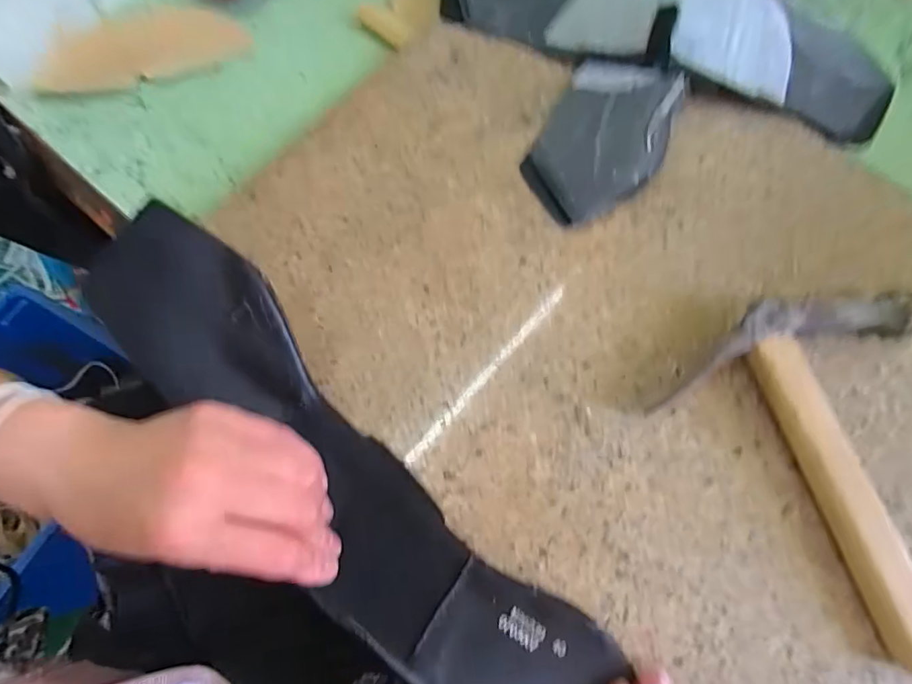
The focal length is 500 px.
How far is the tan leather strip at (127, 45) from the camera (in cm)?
37.6
